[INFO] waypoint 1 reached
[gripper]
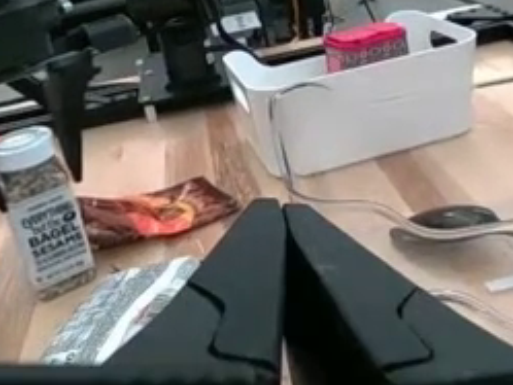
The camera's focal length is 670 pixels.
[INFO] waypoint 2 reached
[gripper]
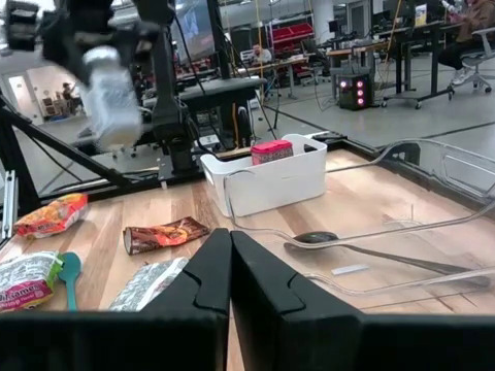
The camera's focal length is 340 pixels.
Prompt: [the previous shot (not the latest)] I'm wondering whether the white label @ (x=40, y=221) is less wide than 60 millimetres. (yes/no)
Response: yes

